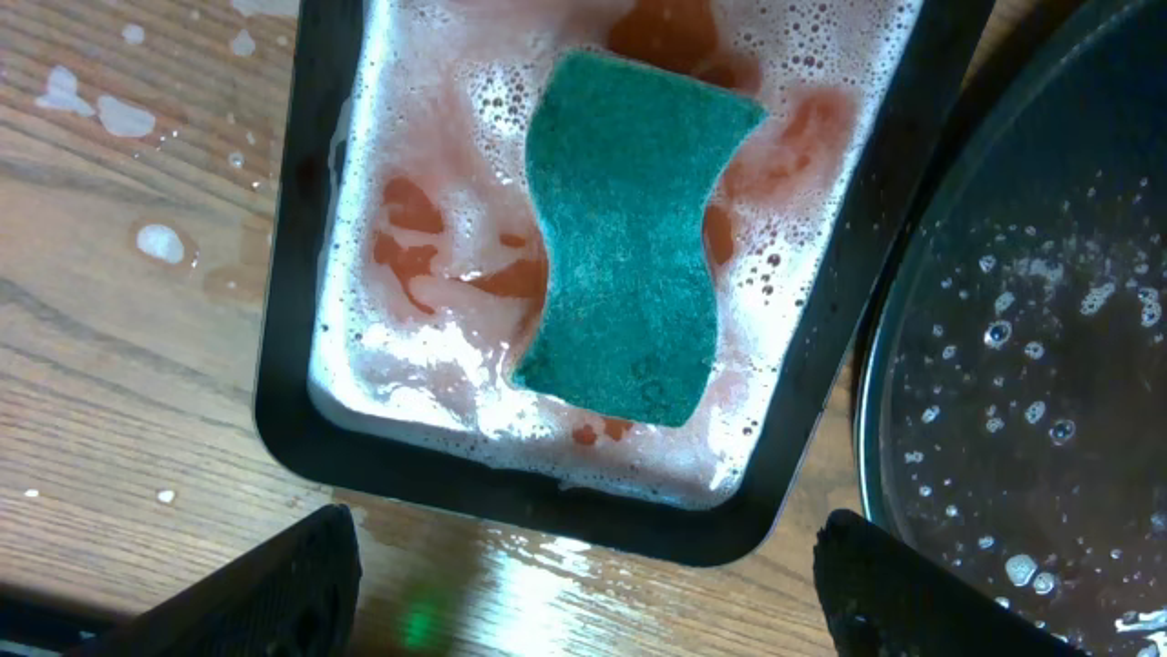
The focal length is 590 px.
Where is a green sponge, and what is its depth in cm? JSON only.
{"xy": [639, 134], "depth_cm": 18.1}
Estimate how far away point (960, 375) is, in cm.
23.4
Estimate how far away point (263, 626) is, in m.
0.07
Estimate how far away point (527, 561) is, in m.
0.27
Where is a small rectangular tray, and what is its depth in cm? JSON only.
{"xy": [351, 458], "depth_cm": 22.1}
